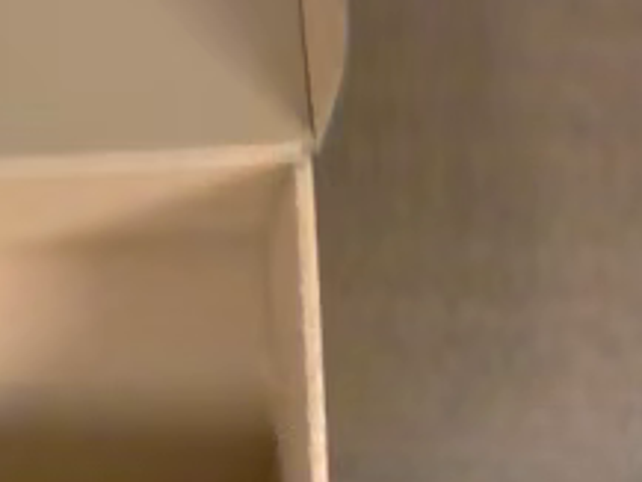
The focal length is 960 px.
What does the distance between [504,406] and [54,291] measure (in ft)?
0.505

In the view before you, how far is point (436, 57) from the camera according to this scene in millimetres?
338

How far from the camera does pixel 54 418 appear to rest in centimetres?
30.9

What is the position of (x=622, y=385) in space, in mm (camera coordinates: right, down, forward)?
(97, 48, 333)

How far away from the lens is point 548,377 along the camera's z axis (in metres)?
0.330

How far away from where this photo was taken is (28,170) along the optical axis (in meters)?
0.223

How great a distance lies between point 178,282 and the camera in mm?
319

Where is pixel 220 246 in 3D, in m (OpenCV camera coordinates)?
(-0.034, 0.002, 0.322)

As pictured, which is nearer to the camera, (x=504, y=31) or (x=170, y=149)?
(x=170, y=149)

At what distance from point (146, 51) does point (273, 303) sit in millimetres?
105

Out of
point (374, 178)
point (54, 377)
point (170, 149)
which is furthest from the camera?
point (374, 178)

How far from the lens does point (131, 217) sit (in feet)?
0.935

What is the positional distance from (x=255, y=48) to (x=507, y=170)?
0.434 feet

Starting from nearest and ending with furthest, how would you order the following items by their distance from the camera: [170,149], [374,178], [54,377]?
[170,149]
[54,377]
[374,178]

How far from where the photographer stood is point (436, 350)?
0.327 meters

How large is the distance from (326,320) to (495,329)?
5.6cm

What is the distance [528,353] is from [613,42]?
10.7 centimetres

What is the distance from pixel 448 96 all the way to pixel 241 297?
0.314 ft

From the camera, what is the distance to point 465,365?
327mm

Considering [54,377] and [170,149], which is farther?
[54,377]

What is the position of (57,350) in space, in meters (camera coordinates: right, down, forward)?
(-0.088, 0.036, 0.312)

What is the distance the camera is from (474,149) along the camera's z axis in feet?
1.103

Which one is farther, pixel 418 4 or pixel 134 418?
pixel 418 4
